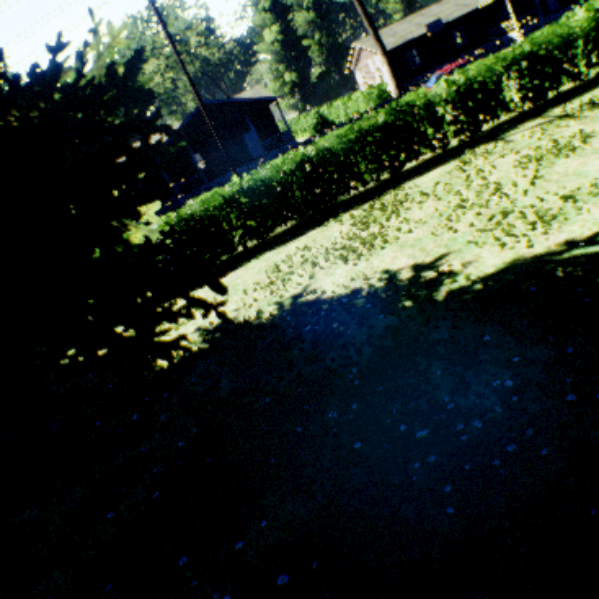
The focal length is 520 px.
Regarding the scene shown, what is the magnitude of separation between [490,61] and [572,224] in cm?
1083

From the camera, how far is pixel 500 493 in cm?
419

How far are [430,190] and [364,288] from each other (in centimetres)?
505

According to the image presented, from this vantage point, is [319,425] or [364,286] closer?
[319,425]

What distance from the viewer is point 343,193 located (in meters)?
15.7

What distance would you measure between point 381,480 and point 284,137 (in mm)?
40813

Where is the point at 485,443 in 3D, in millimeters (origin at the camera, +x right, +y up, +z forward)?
(1569, -1175, 4689)

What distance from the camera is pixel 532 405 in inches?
190

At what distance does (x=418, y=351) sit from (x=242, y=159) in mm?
39829

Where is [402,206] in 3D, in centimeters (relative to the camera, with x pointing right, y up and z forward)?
(250, 230, 1255)

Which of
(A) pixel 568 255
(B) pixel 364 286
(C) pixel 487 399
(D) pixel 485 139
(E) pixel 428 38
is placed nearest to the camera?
(C) pixel 487 399

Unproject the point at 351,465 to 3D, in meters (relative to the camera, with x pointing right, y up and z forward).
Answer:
(0.48, -1.49, 5.10)

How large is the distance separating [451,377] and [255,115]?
40893 millimetres

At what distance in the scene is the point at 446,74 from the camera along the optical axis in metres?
27.7

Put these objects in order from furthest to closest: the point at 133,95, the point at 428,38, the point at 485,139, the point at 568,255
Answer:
1. the point at 428,38
2. the point at 485,139
3. the point at 568,255
4. the point at 133,95

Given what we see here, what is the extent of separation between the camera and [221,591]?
15.0 ft

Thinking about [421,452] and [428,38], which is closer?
[421,452]

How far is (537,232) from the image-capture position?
7885mm

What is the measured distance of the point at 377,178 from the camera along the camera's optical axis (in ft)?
50.9

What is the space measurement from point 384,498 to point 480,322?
2656mm

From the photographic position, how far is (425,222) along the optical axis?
10.6 meters

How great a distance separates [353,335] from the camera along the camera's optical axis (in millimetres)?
7577

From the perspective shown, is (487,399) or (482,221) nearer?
(487,399)
